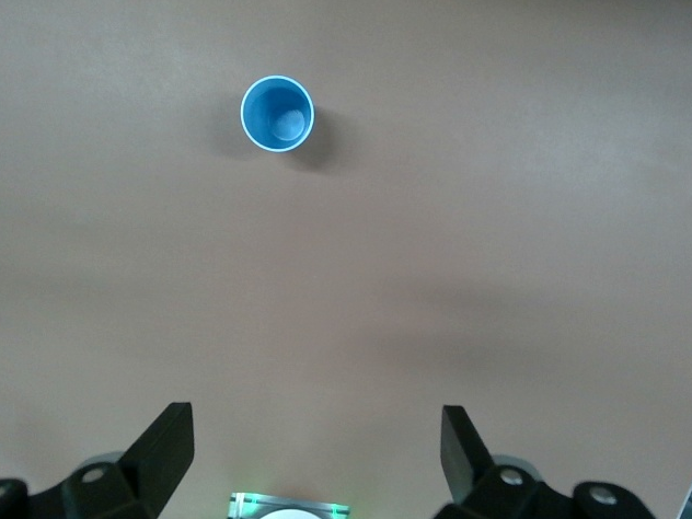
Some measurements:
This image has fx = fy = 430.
(1) What is the depth value of point (230,334)? Report lengths in centimeters. No need to be exact.
Solution: 62
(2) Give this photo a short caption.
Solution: Blue cup beyond a robot gripper
(3) point (616,495) vs point (562,439), which is further away
Solution: point (562,439)
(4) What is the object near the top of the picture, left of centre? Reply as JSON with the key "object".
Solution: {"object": "blue cup"}
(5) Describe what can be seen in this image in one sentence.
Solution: A blue cup, seen from above, sits on a plain greyish-beige surface, with two black gripper fingers at the bottom corners and a partly visible pale object with green edges between them.
(6) Verify: point (660,459) has smaller depth from the camera than the cup near (277,114).
Solution: no
